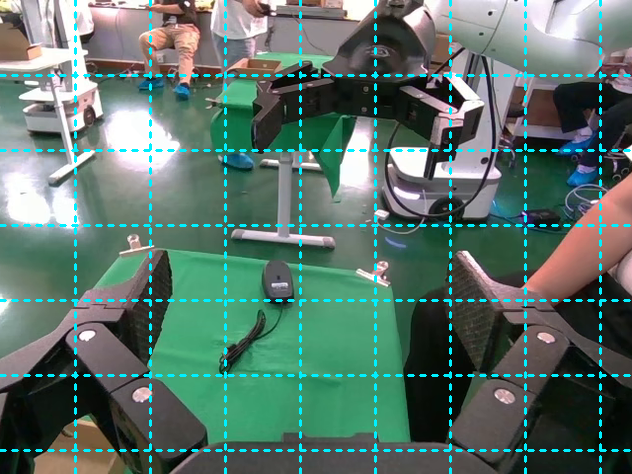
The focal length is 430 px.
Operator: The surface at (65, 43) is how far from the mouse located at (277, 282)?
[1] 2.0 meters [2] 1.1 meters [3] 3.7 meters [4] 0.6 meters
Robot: [3] 3.7 meters
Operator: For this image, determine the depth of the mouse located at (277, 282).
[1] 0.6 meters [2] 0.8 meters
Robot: [2] 0.8 meters
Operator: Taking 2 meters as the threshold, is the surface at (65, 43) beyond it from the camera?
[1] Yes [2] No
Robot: [1] Yes
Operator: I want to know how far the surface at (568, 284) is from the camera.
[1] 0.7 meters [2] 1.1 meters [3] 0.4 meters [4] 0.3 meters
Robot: [1] 0.7 meters
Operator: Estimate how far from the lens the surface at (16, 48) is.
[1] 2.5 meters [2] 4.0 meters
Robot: [1] 2.5 meters
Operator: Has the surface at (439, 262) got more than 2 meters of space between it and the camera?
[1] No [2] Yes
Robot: [2] Yes
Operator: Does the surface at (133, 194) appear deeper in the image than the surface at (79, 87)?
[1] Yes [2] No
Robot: [2] No
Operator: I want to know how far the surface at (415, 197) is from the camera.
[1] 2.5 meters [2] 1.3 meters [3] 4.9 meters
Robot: [1] 2.5 meters
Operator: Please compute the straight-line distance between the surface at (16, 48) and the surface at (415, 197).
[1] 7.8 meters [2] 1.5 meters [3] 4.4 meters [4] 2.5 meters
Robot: [4] 2.5 meters
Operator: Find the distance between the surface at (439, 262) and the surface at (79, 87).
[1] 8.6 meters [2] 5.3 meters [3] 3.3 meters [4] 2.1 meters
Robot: [3] 3.3 meters
